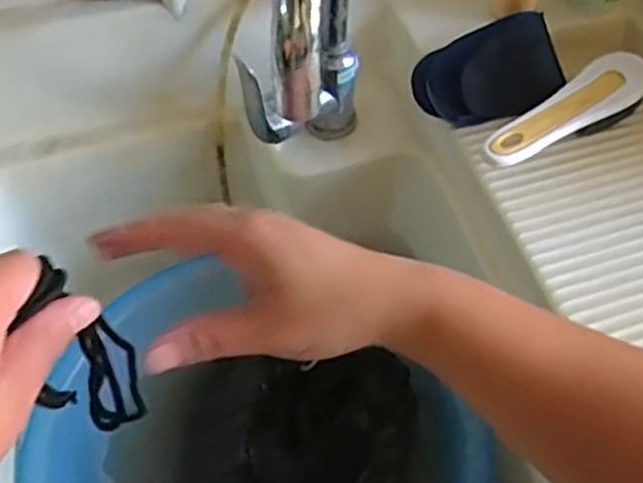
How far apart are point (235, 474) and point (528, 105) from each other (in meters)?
0.403

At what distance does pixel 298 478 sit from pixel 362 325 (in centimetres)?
30.4

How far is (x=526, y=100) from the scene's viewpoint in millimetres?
596

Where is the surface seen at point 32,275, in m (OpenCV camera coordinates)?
(-0.108, 0.012, 0.273)

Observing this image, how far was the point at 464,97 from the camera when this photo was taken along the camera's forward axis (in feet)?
1.972

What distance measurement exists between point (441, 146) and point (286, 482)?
0.304 metres

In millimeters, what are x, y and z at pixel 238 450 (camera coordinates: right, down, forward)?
(-72, 180, 639)

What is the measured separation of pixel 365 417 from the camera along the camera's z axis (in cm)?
60.9

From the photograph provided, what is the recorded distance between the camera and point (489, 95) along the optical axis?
0.596m

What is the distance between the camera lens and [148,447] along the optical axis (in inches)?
26.68

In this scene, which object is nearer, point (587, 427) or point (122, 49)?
point (587, 427)

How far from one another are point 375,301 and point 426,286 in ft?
0.081

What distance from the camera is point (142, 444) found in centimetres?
67.8

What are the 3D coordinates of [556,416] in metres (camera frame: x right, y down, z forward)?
(0.101, 0.074, 0.308)

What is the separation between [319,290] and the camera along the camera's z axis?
1.033 feet

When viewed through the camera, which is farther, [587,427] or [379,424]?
[379,424]

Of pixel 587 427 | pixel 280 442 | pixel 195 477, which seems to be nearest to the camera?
pixel 587 427

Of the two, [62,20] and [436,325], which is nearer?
[436,325]

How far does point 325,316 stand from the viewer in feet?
1.035

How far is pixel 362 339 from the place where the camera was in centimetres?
31.9

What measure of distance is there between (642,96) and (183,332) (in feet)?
1.577

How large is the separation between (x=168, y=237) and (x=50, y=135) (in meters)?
0.378

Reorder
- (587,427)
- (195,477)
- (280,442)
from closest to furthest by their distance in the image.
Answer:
(587,427), (280,442), (195,477)
